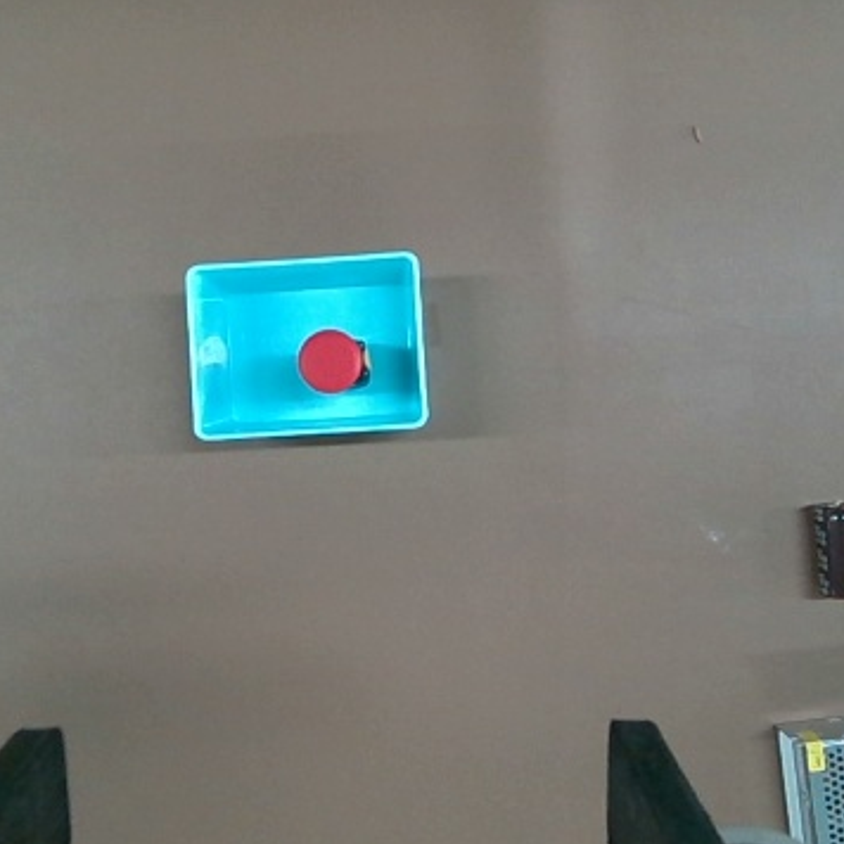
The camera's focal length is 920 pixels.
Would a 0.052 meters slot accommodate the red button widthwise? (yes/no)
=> Yes
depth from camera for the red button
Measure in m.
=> About 0.552 meters
